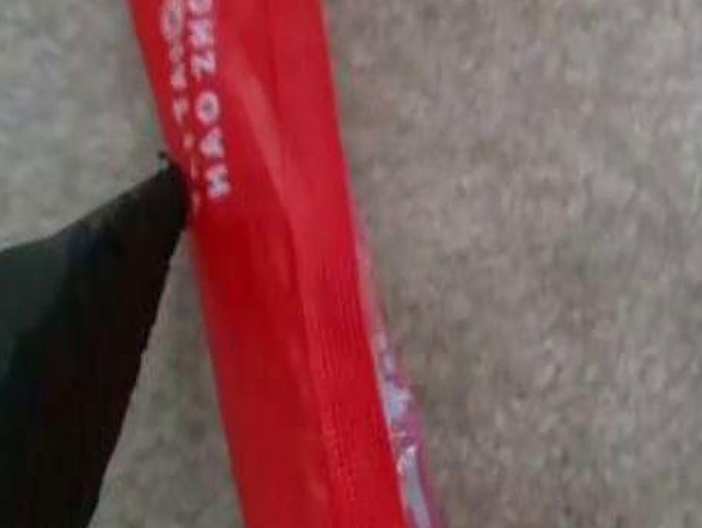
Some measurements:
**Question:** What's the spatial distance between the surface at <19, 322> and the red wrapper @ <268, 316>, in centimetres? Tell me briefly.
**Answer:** Close to 3.9cm.

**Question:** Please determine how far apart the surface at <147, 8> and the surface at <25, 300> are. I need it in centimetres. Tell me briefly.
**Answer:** roughly 5.3cm

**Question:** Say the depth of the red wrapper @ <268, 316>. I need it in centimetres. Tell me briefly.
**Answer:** Somewhere near 11.9cm.

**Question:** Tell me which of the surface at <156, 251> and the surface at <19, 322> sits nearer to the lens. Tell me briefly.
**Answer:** Going with the surface at <19, 322>.

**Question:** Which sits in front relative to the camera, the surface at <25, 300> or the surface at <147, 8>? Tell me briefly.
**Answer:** The surface at <25, 300>, it seems.

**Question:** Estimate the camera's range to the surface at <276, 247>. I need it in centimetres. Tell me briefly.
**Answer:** Somewhere near 11.8cm.

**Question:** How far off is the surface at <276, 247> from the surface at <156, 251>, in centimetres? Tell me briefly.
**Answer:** Approximately 1.9cm.

